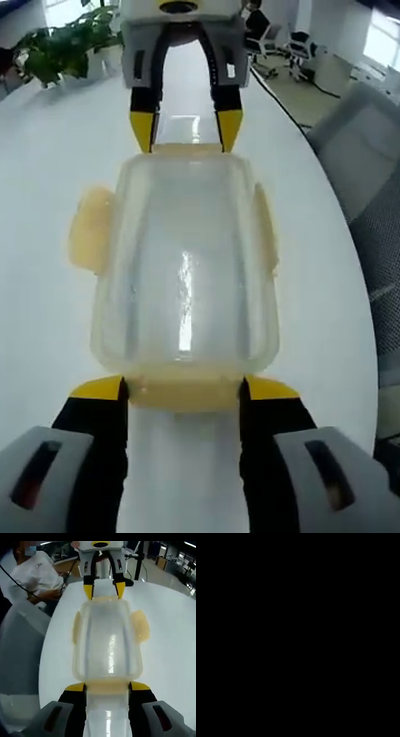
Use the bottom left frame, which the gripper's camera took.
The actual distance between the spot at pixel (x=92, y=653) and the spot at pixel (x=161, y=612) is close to 291 mm.
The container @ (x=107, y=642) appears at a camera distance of 200 mm.
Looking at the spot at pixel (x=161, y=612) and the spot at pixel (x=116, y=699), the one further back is the spot at pixel (x=161, y=612).
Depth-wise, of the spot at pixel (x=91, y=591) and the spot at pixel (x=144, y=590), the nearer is the spot at pixel (x=91, y=591).
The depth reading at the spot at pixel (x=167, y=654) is 191 mm.
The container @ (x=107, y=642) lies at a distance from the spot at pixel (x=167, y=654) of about 185 mm.
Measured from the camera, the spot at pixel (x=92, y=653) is 196 mm away.
